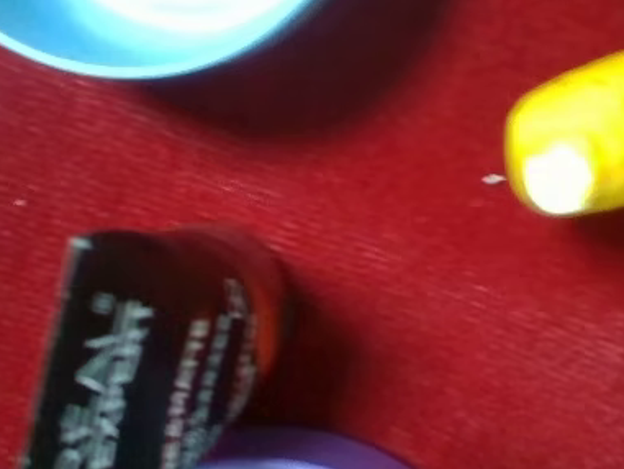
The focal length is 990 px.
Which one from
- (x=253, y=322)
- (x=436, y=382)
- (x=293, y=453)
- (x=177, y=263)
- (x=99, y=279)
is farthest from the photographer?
(x=436, y=382)

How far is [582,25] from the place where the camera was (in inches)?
10.55

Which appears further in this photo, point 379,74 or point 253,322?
point 379,74

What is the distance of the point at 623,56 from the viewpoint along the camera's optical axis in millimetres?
232

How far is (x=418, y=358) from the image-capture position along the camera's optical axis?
0.936 feet

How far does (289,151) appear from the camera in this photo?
11.12 inches

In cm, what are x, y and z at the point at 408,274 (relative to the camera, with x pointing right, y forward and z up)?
(2.7, 28.3, -1.1)

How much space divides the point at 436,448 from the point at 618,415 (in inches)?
2.09

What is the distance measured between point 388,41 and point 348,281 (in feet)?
0.221

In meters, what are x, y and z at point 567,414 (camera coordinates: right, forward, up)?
(0.074, 0.282, -0.052)

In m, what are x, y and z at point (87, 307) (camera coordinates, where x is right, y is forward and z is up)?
(-0.036, 0.166, -0.012)

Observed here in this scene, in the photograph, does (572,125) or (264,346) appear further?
(264,346)

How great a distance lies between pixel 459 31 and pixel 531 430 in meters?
0.114

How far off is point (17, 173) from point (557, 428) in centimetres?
17.1

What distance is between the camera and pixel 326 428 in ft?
0.956

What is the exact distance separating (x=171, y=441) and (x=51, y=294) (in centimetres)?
10.1

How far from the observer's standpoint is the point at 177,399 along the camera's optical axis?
0.208 meters

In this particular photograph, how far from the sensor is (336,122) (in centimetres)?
28.0

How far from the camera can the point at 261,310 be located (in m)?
0.244

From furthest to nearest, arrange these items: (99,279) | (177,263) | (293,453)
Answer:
(293,453) > (177,263) > (99,279)

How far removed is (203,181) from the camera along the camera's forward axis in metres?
0.287

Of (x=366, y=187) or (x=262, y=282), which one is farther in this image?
(x=366, y=187)

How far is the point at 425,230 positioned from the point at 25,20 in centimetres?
11.6
